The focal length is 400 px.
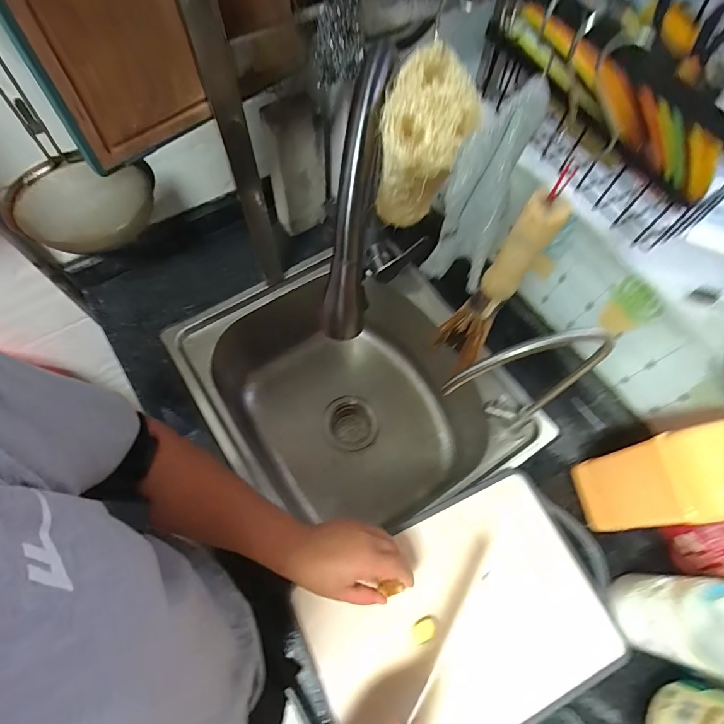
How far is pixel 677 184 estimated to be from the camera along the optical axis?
1.016 ft

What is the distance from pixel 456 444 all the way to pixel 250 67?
646 mm

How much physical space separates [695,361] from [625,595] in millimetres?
275

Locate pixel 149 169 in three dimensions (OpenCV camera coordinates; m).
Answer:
(-0.275, -0.248, 0.533)

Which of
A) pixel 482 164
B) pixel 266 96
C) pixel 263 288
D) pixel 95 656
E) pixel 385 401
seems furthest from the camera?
pixel 385 401

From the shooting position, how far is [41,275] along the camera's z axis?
0.60 metres

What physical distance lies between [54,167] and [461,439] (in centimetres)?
71.1

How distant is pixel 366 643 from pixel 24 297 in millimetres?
671

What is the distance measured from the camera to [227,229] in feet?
2.29

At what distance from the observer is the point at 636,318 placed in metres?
0.47

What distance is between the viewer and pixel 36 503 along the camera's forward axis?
19.4 cm

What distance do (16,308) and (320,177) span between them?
496 mm

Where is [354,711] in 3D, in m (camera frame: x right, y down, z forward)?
(-0.009, 0.367, 0.409)

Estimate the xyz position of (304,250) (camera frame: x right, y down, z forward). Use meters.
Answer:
(-0.098, -0.189, 0.699)

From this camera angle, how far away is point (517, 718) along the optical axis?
0.42 metres

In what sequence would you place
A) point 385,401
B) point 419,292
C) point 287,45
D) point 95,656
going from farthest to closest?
point 385,401
point 419,292
point 287,45
point 95,656

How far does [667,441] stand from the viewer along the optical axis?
1.306 ft

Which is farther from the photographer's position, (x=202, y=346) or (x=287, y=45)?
(x=202, y=346)

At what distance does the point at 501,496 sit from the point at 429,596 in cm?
15.4

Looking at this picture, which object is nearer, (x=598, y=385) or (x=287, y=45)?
(x=287, y=45)

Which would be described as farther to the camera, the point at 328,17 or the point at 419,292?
the point at 419,292

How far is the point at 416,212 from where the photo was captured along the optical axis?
0.44 metres

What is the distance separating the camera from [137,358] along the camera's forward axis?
60.7 cm
